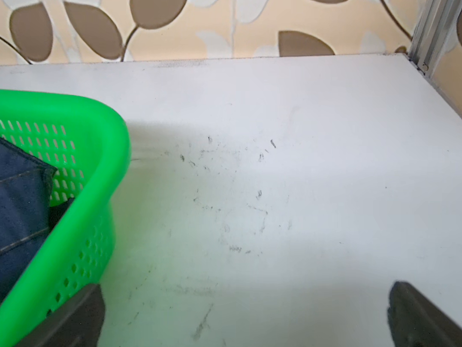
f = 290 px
(1) Which way is the green plastic basket at column 71, row 130 from the gripper, left or right? Reply in plain English.
Solution: From the hand's current position, the green plastic basket at column 71, row 130 is to the left.
(2) How much more forward travel do the fingers need to be level with the green plastic basket at column 71, row 130? Reply in plain English.
Solution: Measured along the approach axis, the fingertips are short of the green plastic basket at column 71, row 130 by 12.7 centimeters.
